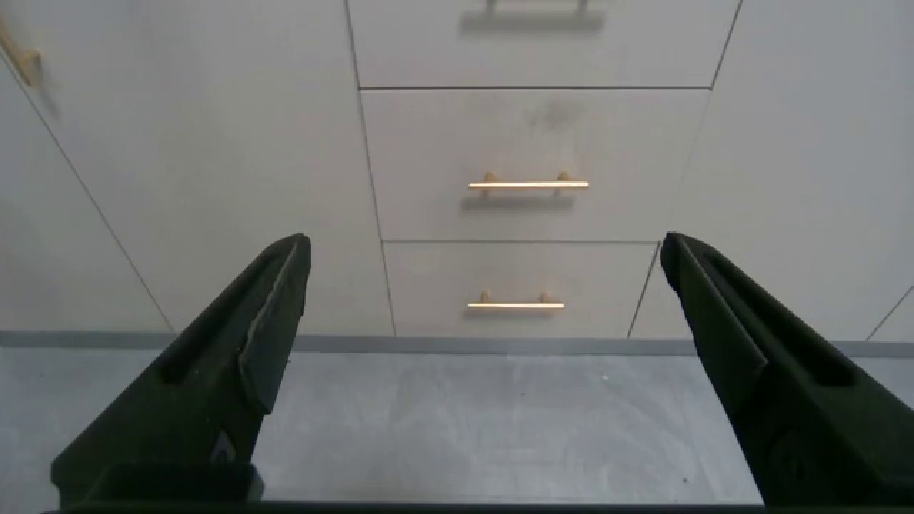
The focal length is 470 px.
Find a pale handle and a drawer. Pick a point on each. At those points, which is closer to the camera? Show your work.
Pale handle: pixel (26, 59), depth ≈ 52.4 cm
Drawer: pixel (610, 136), depth ≈ 57.8 cm
Depths: 52.4 < 57.8
Closer: pale handle
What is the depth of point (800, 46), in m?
0.50
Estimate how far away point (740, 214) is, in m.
0.66
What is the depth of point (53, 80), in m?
0.54
